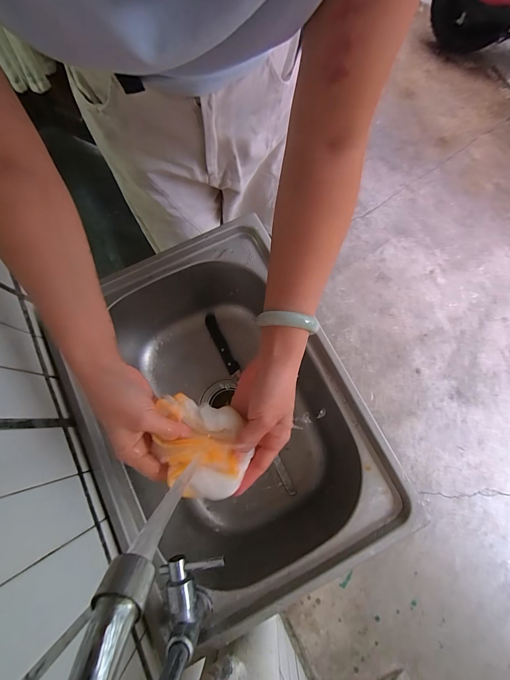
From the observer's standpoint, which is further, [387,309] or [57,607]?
[387,309]

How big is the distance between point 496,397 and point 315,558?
113.3cm

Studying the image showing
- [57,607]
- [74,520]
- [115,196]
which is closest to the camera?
[57,607]

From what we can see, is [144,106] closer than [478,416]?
Yes

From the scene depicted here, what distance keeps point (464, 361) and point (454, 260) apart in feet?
1.431

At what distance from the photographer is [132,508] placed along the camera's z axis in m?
0.390

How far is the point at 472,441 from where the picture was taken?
1.122 m

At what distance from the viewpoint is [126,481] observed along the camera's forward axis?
40.0 centimetres

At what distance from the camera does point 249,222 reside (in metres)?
0.471

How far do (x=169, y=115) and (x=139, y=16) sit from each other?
0.749ft

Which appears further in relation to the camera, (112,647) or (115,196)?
(115,196)

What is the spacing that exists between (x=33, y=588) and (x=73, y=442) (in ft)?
0.546

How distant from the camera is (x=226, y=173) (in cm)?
50.1

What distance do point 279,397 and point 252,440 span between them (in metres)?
0.049

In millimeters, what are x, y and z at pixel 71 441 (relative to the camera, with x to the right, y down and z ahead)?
(-227, 126, 389)

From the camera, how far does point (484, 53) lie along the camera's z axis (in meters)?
1.703

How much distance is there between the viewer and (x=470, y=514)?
1062 millimetres

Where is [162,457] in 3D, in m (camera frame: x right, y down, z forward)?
(-0.091, 0.115, 0.309)

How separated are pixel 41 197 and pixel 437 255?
56.46 inches

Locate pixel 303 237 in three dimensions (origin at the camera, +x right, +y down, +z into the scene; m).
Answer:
(0.046, -0.098, 0.302)

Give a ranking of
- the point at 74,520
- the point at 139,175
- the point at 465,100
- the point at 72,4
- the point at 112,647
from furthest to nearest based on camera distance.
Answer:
the point at 465,100 > the point at 139,175 > the point at 74,520 > the point at 72,4 > the point at 112,647

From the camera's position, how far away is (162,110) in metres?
0.384

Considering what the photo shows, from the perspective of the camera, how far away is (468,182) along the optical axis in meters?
1.427
